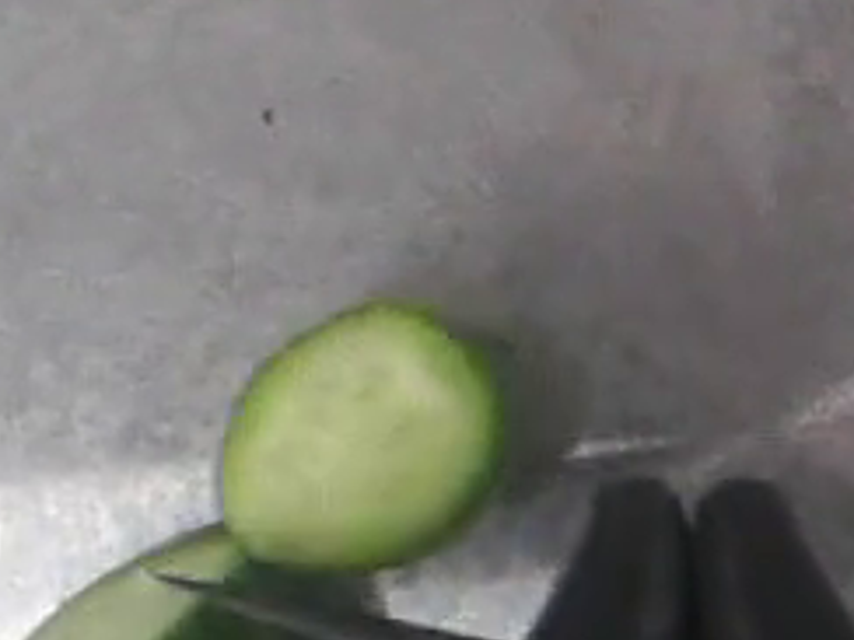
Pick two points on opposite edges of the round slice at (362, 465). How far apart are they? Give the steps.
Real size: about 2.2 cm
Edges: (362, 309), (362, 568)
Size in the image = 568 - 309 = 259 px
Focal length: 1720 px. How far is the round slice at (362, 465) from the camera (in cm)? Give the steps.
Depth = focal length * real size / size in the image = 1720 * 2.2 / 259 = 14.6 cm
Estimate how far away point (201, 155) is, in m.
0.16
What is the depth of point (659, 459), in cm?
16.4
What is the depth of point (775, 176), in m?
0.17
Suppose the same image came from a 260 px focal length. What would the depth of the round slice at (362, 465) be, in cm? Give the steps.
Depth = focal length * real size / size in the image = 260 * 2.2 / 259 = 2.2 cm
